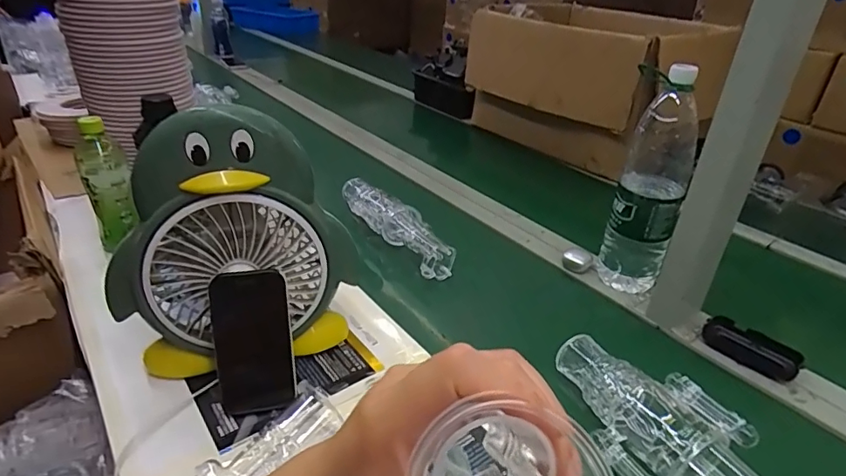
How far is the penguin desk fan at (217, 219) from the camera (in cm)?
55.5
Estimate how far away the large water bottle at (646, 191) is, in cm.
72.0
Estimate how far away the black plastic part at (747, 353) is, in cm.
65.9
